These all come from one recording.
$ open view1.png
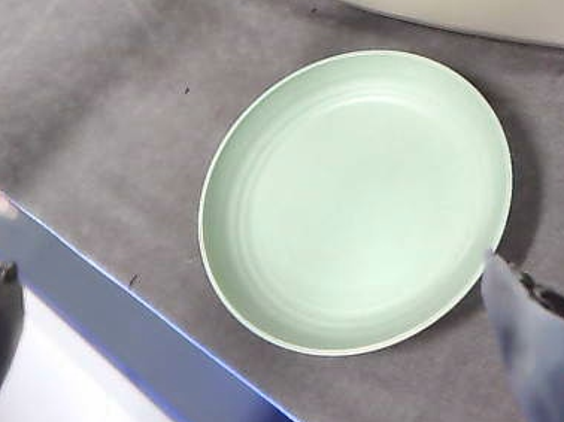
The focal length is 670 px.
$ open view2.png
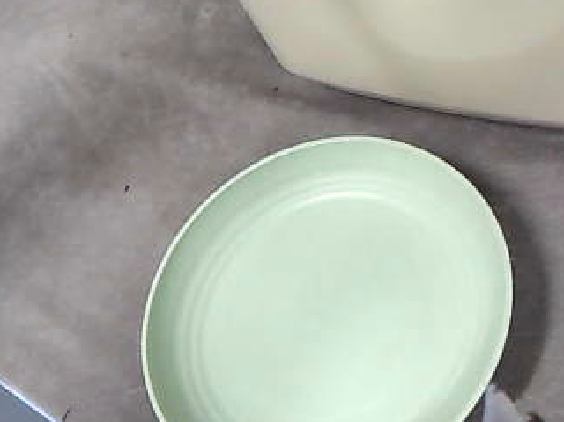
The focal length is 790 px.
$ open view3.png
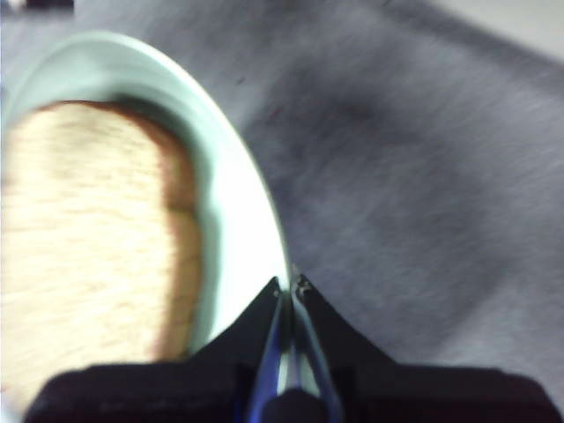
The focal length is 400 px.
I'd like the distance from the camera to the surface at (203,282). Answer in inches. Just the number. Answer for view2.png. 17.6
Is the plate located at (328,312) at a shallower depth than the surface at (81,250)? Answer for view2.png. Yes
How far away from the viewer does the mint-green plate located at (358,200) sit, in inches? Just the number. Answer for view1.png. 16.5
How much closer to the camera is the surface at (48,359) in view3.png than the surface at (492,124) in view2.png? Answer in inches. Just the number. 10.1
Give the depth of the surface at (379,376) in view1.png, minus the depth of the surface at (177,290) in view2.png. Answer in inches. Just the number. -2.4
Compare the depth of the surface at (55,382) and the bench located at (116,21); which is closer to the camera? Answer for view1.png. surface at (55,382)
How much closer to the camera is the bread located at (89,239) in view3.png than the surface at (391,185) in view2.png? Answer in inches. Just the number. 10.2
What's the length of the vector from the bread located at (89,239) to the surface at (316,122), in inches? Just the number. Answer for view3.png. 6.4
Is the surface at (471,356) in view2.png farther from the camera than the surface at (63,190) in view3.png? Yes
